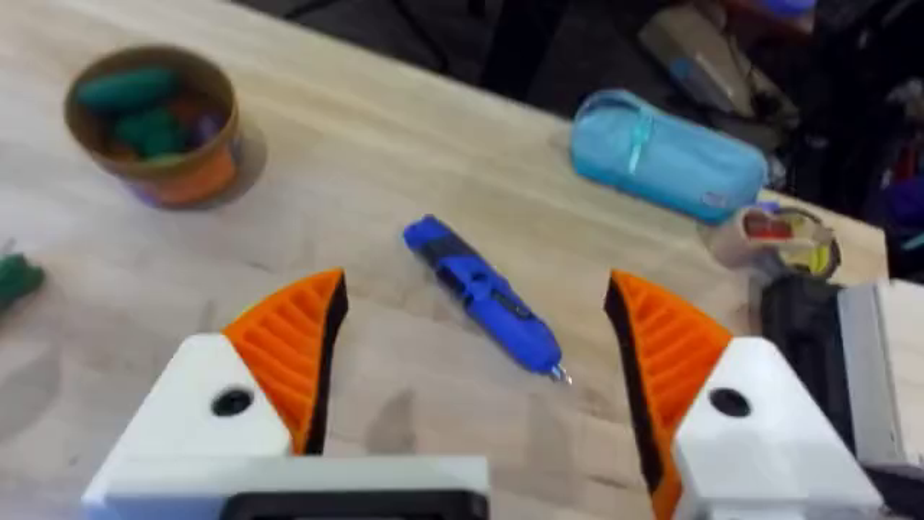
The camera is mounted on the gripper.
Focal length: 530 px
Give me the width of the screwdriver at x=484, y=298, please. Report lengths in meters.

0.050 meters

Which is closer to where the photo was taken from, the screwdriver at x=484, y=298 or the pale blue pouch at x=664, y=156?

the screwdriver

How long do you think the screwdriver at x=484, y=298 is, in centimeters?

22.6 centimeters

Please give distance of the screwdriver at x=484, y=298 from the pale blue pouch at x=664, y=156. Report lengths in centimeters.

28.0 centimeters

